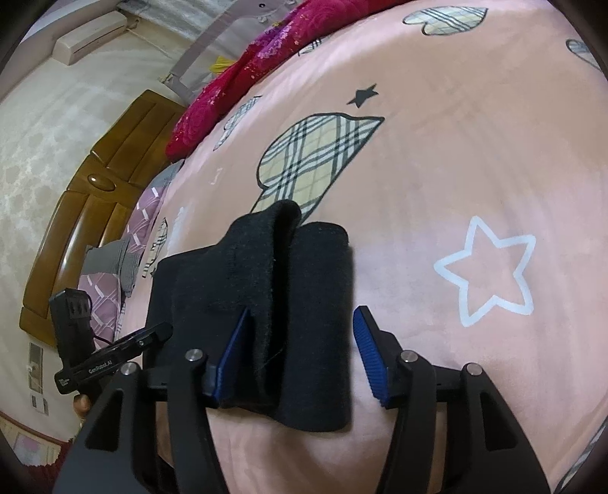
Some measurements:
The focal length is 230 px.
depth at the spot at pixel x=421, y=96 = 17.3 cm.
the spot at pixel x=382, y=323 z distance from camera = 12.2 cm.
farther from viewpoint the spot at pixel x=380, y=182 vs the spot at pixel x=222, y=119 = The spot at pixel x=222, y=119.
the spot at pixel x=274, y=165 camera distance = 30.0 cm.
